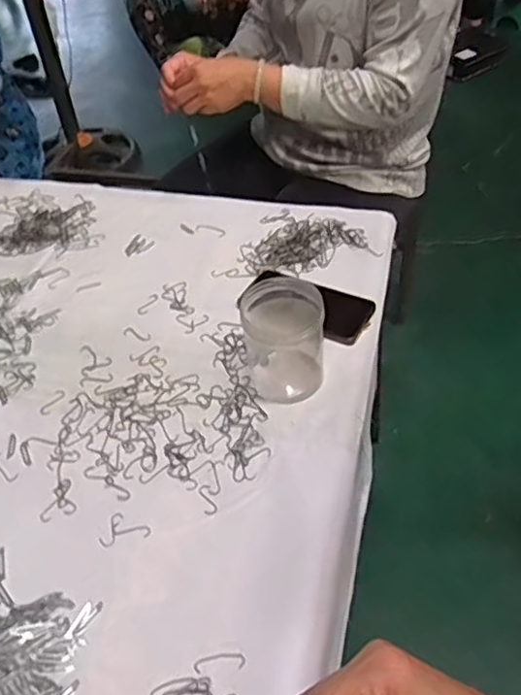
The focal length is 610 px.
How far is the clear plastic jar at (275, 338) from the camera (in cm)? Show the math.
Endpoints: (281, 274), (281, 404)
Real size ≈ 14.8 cm
Size in pixels = 404 - 274 = 130 px
Depth = focal length * real size / size in pixels = 610 * 14.8 / 130 = 69.4 cm
